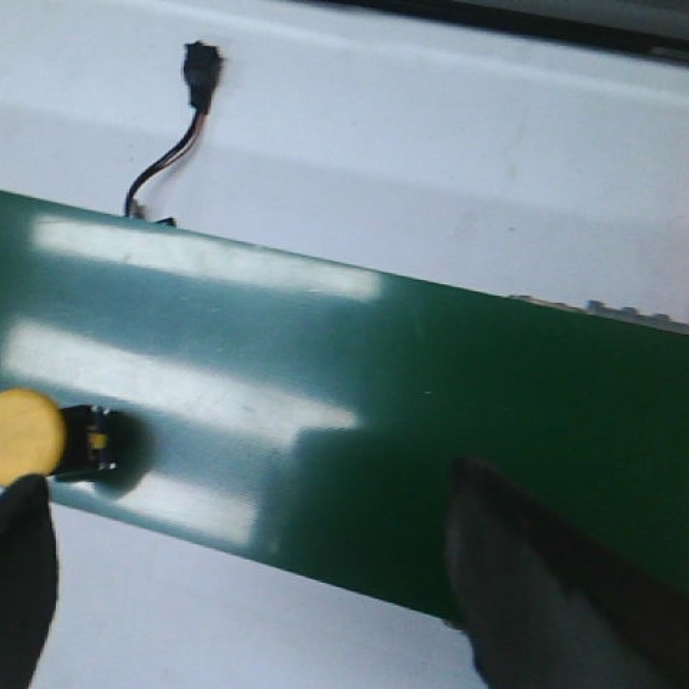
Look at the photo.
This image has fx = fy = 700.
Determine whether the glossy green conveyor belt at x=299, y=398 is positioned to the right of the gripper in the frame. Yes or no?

Yes.

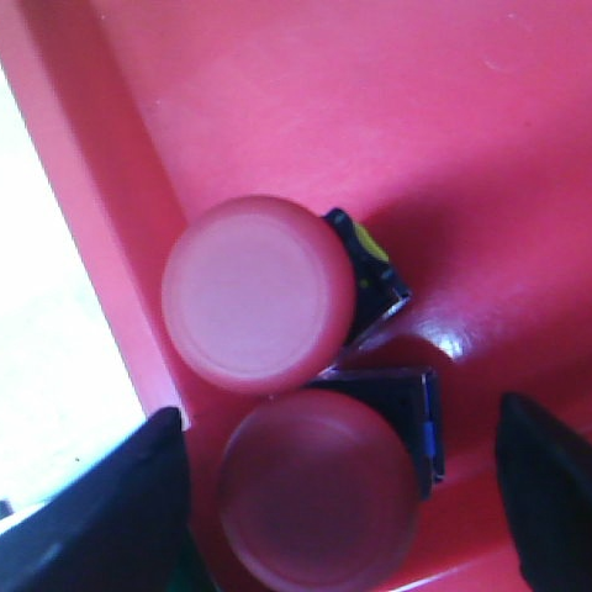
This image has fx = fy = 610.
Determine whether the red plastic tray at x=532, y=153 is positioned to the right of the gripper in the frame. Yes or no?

Yes.

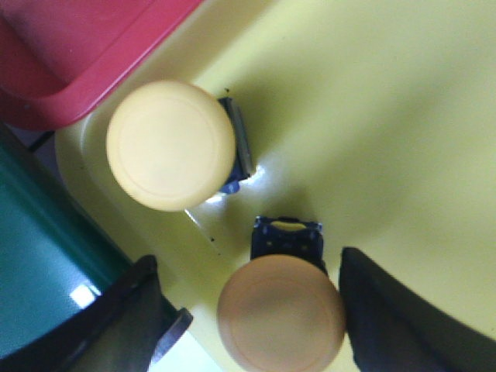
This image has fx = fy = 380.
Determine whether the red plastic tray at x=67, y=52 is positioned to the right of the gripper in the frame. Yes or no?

No.

